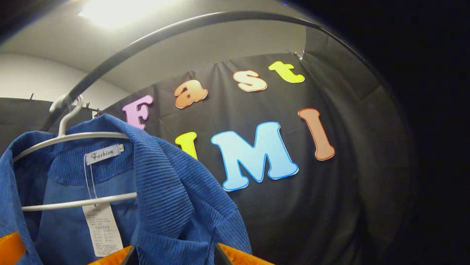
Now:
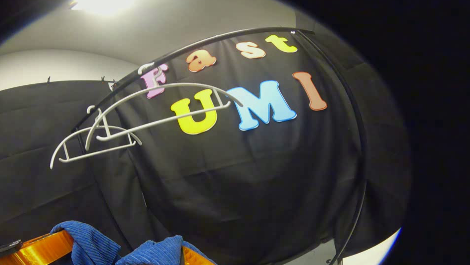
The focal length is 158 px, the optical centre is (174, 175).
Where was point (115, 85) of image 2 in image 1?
[97, 115]
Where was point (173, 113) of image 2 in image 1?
hidden
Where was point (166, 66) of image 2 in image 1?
[151, 98]
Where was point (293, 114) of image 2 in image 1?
[294, 169]
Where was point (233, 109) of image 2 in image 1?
[219, 161]
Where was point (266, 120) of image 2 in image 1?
[259, 178]
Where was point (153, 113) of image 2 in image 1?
hidden
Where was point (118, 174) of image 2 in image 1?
hidden
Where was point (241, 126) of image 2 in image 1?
[226, 186]
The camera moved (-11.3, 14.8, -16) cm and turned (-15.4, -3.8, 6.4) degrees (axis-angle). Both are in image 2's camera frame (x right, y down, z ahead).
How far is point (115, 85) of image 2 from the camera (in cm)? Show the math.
Same point in image 1: (97, 115)
Lens distortion: too large to triangulate
Estimated depth ≈ 122.7 cm
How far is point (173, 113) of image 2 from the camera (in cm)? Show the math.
Same point in image 1: hidden, so can't triangulate
Estimated depth ≈ 99.6 cm
